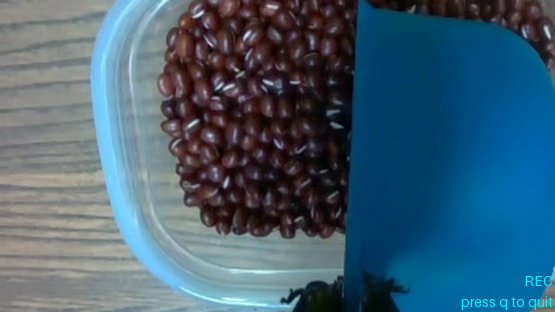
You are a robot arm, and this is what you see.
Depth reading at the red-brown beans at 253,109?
7 inches
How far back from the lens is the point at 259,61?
7 inches
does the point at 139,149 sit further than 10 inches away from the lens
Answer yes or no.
No
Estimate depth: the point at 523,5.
6 inches
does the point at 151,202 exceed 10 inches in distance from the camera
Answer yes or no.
No
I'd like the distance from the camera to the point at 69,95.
9 inches
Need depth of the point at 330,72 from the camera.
7 inches
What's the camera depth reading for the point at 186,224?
8 inches
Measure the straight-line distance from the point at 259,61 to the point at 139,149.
2 inches
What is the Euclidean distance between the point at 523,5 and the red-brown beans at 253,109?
4 inches
